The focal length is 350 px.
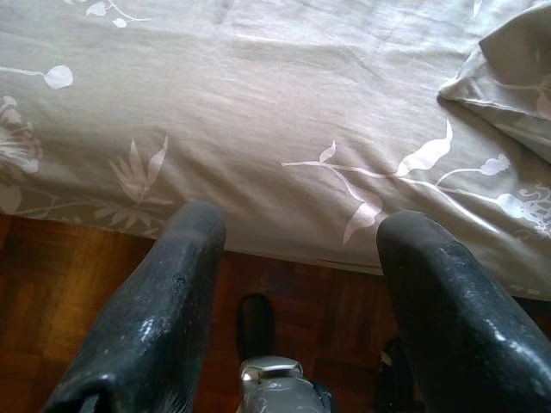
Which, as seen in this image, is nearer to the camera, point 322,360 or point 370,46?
point 370,46

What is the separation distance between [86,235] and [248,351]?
0.41 meters

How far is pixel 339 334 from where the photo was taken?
712mm

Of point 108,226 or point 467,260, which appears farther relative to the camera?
point 108,226

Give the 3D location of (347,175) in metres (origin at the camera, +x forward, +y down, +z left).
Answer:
(0.288, -0.027, -0.056)

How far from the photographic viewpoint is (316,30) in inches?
11.53

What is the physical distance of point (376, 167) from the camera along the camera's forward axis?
0.29m

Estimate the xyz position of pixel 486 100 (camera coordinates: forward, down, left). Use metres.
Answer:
(0.284, -0.089, -0.171)

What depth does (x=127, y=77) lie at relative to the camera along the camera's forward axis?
0.28 meters

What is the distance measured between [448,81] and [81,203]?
1.213ft

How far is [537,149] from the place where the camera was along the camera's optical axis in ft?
0.95

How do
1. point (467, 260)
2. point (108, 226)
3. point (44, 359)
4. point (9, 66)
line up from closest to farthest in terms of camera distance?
point (467, 260) < point (9, 66) < point (108, 226) < point (44, 359)

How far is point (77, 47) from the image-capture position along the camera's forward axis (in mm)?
274

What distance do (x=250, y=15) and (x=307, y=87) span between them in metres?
0.08

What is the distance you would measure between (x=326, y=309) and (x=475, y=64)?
54.5 cm

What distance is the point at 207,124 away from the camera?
0.915ft

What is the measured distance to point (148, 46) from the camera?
278mm

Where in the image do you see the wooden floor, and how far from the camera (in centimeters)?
[52, 283], 70.0 centimeters
